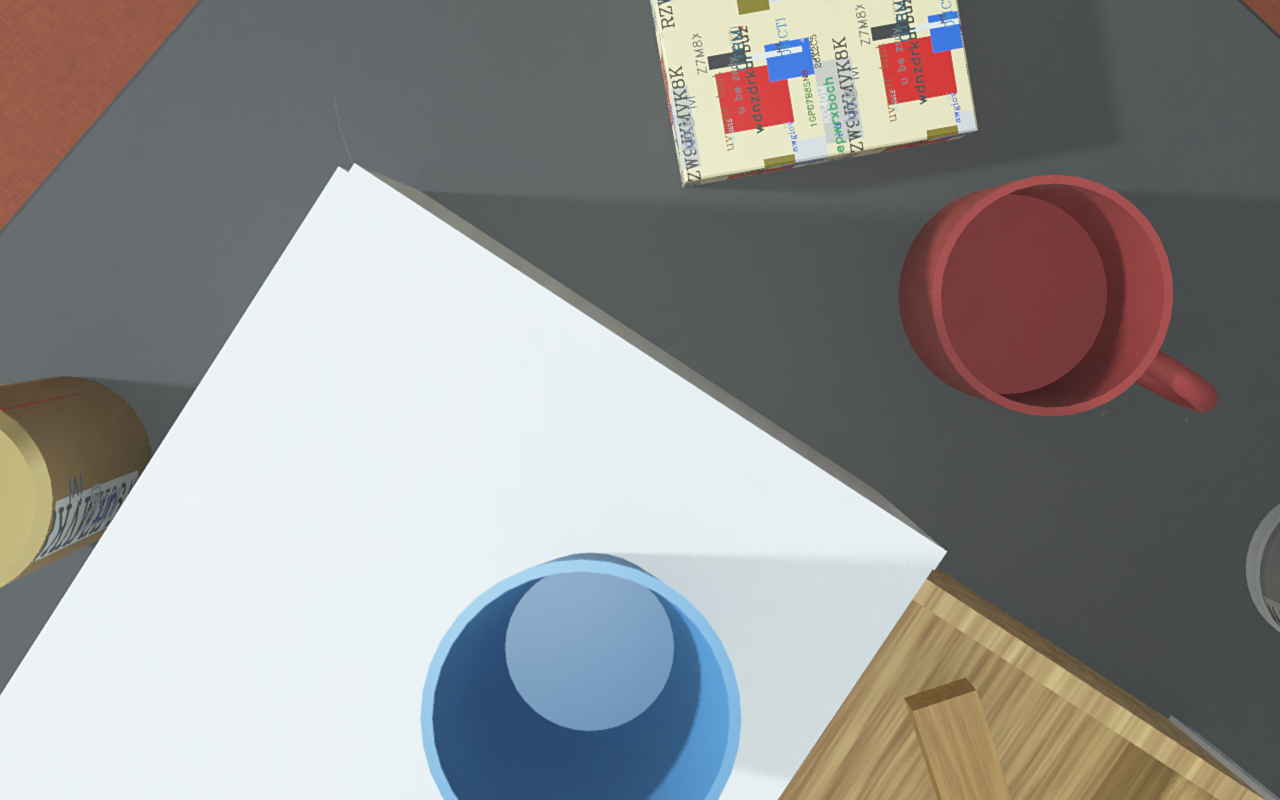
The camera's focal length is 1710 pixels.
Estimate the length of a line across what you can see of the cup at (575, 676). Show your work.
Real span: about 7.7 cm
Endpoints: (426, 676), (734, 676)
Span in pixels = 734 - 426 = 308 px
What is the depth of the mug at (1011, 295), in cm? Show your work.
Real span: about 10.1 cm
Endpoints: (899, 298), (1172, 293)
Span in pixels = sqrt((1172 - 899)^2 + (298 - 293)^2) = 273 px
Depth = focal length * real span / span in pixels = 1710 * 10.1 / 273 = 63.3 cm
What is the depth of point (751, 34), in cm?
61.8
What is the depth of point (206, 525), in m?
0.51
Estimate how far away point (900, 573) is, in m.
0.52
